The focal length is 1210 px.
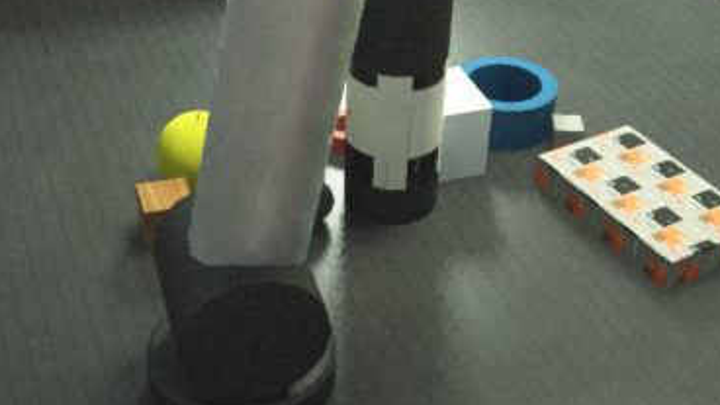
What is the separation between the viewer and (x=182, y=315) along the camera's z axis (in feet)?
2.673

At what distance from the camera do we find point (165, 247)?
0.875 metres

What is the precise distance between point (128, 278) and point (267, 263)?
0.810ft

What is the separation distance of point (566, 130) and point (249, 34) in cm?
52.7

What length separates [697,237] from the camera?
1.043 metres

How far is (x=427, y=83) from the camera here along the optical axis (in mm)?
1016

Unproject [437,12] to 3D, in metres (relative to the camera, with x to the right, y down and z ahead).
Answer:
(0.063, -0.154, 0.981)

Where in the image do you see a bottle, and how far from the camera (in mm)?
[400,65], 998 mm

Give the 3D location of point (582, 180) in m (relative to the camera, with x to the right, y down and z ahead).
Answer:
(0.205, -0.020, 1.107)

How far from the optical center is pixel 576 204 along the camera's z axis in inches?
43.65

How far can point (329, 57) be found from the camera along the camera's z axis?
2.429 feet

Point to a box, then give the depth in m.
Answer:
(648, 206), 1.078 m

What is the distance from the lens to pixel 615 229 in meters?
1.068

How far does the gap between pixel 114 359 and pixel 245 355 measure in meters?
0.157

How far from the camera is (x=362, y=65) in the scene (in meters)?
1.012
